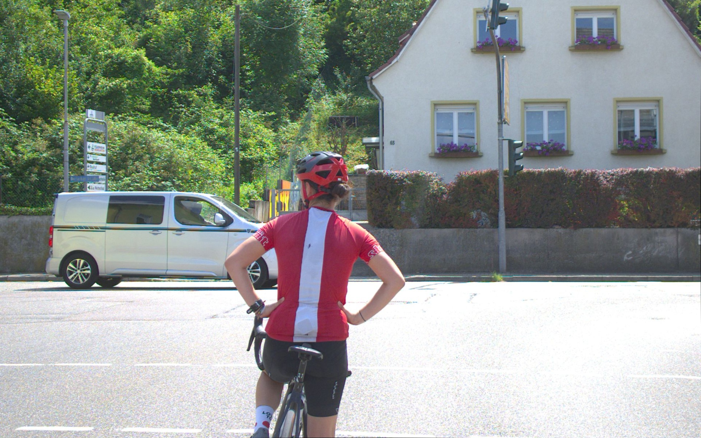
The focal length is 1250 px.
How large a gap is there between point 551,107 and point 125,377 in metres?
26.3

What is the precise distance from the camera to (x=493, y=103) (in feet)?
117

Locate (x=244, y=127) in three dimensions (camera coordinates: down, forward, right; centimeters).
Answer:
(-338, 4878, -406)

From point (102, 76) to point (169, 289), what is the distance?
25.2m

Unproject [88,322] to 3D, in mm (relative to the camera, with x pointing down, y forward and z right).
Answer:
(1390, 16208, -3371)

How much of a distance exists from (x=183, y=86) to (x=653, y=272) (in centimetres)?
2829

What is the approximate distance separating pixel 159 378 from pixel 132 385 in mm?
422

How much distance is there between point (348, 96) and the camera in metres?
61.8

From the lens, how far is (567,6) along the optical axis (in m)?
35.4

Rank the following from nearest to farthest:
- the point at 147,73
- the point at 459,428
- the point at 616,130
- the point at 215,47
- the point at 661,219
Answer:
the point at 459,428, the point at 661,219, the point at 616,130, the point at 147,73, the point at 215,47

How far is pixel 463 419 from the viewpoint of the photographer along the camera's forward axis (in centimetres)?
872

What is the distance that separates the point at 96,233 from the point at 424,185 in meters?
9.39

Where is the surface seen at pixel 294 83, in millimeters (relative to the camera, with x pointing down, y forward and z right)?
(-5816, 56038, -2414)

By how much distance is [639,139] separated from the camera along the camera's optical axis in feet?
132

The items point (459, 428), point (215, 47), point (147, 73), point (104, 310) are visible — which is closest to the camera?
point (459, 428)

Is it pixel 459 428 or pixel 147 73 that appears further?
pixel 147 73

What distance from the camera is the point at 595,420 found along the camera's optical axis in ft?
28.6

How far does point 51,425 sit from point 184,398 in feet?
4.07

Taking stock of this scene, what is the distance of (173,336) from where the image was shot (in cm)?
1423

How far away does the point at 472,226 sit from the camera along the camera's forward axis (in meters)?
30.5

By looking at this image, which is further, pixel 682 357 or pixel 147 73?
pixel 147 73

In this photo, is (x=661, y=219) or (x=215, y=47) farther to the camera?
(x=215, y=47)

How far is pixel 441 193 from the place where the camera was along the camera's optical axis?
30302 millimetres
